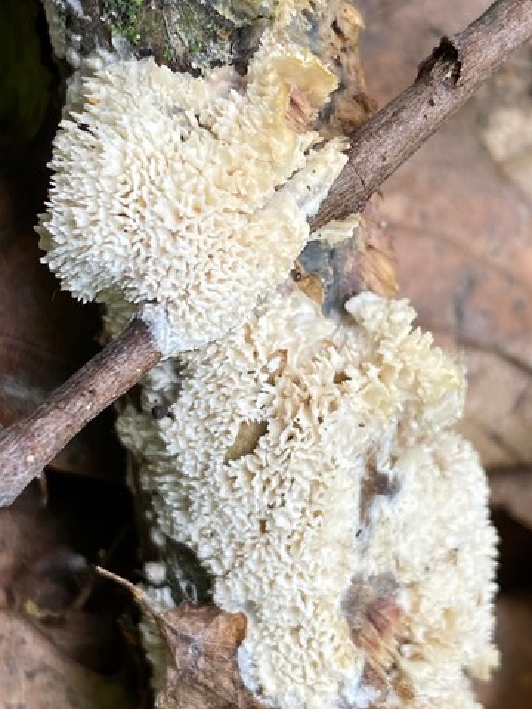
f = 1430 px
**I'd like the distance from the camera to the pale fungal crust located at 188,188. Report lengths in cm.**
16.8 cm

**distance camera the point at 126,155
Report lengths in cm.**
16.7 cm

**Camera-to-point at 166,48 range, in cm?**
17.7 cm

